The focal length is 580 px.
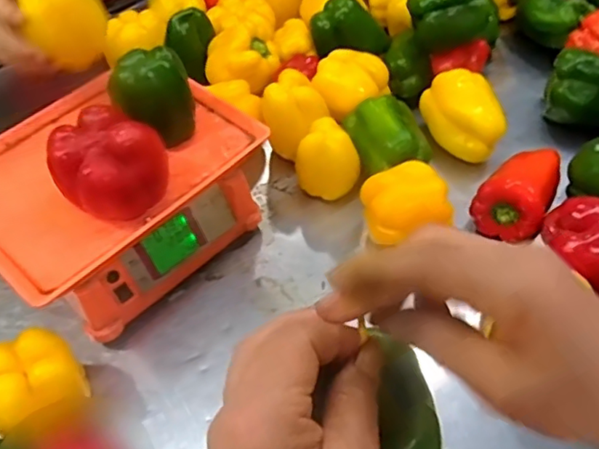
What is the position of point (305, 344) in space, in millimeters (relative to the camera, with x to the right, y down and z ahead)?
(3, 51, 245)

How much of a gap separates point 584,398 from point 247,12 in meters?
0.790

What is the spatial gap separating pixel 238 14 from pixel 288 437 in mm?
782

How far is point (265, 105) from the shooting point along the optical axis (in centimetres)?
72.4

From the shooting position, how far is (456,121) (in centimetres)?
71.7

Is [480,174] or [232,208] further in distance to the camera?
[480,174]

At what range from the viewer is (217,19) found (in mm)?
887

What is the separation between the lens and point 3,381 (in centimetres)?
50.8

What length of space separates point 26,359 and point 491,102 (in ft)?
1.909

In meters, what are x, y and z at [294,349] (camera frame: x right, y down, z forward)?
(-0.002, 0.052, 0.242)

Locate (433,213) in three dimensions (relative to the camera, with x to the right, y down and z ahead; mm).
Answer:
(144, -11, 622)

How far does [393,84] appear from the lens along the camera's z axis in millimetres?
802

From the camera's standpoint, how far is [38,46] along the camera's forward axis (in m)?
0.580

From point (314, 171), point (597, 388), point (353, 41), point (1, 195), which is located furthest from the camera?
point (353, 41)

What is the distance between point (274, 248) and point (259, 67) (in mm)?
278

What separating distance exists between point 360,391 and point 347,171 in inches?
18.04

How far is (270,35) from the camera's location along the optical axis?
34.19 inches

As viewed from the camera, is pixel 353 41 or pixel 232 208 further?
pixel 353 41

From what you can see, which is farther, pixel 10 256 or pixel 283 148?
pixel 283 148

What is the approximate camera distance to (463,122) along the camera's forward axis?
71.2 centimetres

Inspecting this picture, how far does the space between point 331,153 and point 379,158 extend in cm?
5.9

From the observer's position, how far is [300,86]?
0.708 metres

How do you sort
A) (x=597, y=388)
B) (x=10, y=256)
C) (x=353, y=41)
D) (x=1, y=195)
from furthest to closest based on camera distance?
(x=353, y=41)
(x=1, y=195)
(x=10, y=256)
(x=597, y=388)
